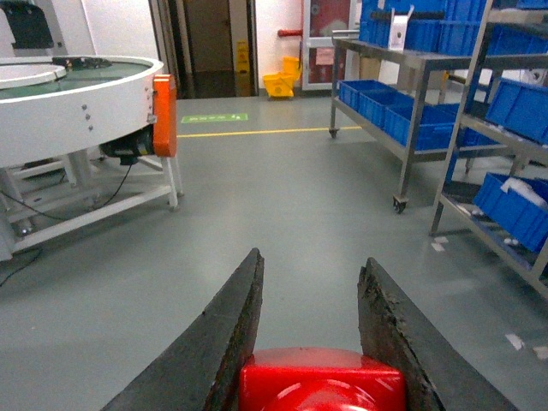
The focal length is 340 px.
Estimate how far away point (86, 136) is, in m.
1.442
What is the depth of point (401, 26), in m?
2.102
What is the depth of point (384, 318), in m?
0.078
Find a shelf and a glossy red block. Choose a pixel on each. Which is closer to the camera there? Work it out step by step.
Shelf: at (416, 110), depth ≈ 178.8 cm
Glossy red block: at (321, 383), depth ≈ 6.4 cm
Comparison: 6.4 < 178.8
Answer: glossy red block
